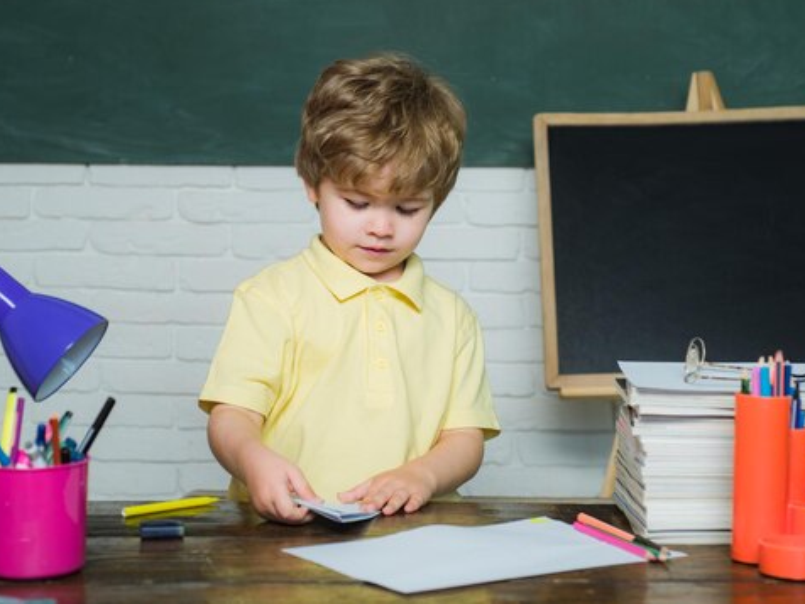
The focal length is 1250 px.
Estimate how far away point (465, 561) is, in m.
1.167
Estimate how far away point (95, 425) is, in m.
1.247
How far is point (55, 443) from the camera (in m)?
1.102
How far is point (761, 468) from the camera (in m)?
1.161
